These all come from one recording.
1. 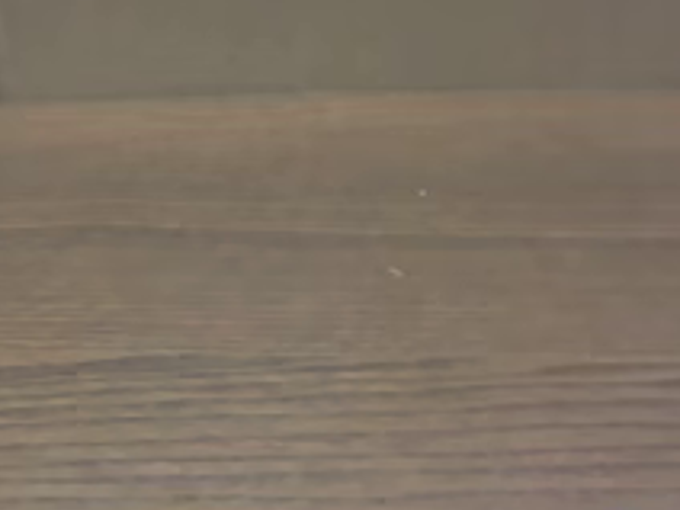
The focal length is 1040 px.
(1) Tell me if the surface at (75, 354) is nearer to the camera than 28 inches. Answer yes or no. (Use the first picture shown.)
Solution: yes
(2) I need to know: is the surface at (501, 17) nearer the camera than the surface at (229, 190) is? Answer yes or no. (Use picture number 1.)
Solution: no
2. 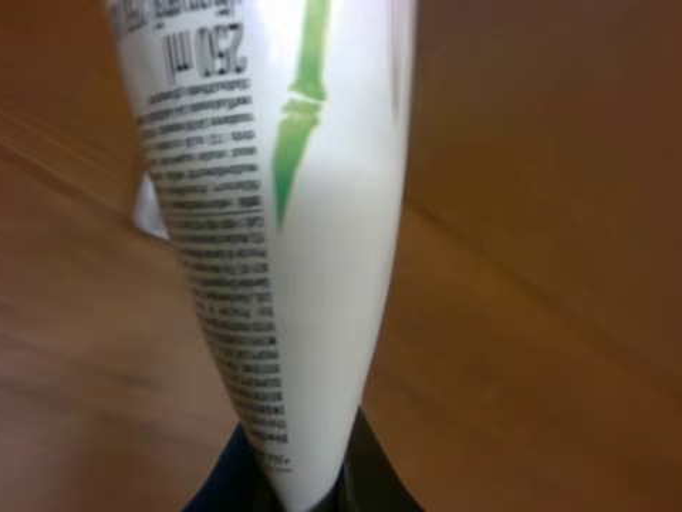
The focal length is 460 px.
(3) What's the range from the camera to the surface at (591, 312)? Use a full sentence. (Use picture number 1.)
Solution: The surface at (591, 312) appears at a camera distance of 17.7 inches.
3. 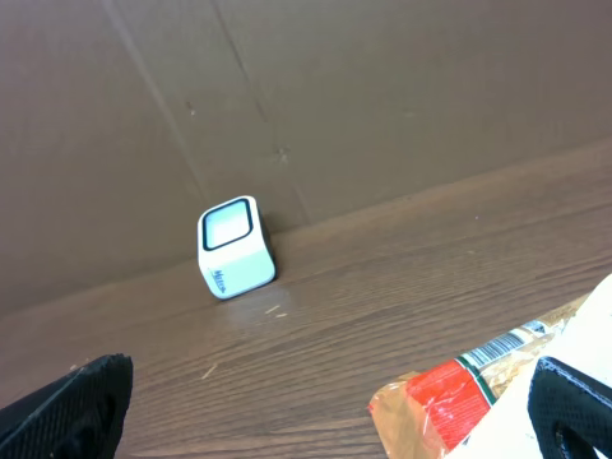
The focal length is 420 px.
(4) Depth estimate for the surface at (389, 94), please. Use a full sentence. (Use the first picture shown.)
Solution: In camera coordinates, the surface at (389, 94) has a depth of 24.8 inches.
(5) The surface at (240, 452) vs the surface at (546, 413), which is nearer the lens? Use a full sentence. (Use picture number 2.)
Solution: Of the surface at (546, 413) and the surface at (240, 452), the one nearer the lens is the surface at (240, 452).
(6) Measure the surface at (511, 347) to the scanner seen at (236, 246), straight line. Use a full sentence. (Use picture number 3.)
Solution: The vector from the surface at (511, 347) to the scanner seen at (236, 246) has a length of 14.0 inches.
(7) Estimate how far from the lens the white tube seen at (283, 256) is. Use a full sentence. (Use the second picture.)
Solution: The distance between the lens and the white tube seen at (283, 256) is 2.2 inches.
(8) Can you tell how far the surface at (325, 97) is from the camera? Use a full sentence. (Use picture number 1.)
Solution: The camera is separated from the surface at (325, 97) by 24.6 inches.
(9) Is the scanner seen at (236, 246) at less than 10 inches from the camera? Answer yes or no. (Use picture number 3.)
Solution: no
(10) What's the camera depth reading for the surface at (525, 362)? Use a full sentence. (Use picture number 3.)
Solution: From the lens, the surface at (525, 362) is about 10.0 inches away.
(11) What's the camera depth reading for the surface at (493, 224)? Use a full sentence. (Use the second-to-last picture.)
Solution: The distance from the camera to the surface at (493, 224) is 17.7 inches.
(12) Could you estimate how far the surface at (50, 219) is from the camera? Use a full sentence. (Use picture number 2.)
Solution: The camera sees the surface at (50, 219) at a depth of 12.0 inches.
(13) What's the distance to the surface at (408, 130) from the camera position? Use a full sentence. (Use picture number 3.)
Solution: The image puts the surface at (408, 130) at a depth of 22.7 inches.
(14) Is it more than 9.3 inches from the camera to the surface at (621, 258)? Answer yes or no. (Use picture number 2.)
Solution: yes
